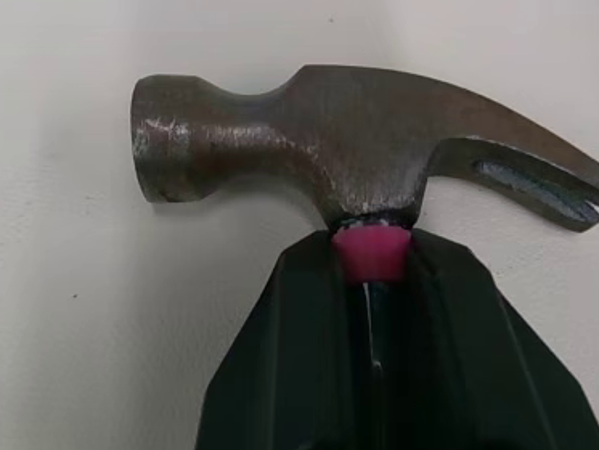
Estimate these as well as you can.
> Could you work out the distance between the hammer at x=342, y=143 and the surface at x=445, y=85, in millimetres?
18
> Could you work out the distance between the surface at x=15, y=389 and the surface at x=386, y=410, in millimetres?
56
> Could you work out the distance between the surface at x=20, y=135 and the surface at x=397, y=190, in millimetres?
67
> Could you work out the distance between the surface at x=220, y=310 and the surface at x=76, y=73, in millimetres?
52
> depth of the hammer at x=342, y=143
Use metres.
0.094
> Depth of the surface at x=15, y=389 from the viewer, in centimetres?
9.7
